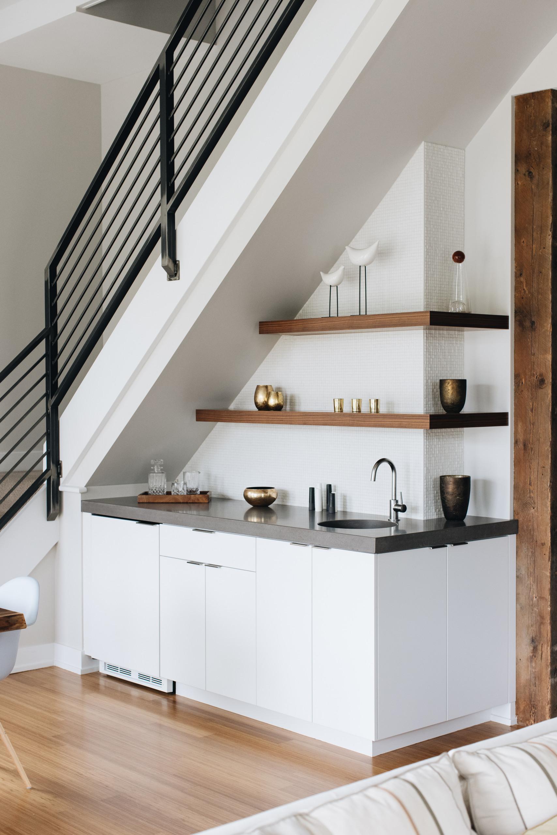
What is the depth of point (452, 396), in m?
3.84
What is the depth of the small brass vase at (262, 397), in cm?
448.0
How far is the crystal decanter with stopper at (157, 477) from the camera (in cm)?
478.9
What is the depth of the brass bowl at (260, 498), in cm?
442.6
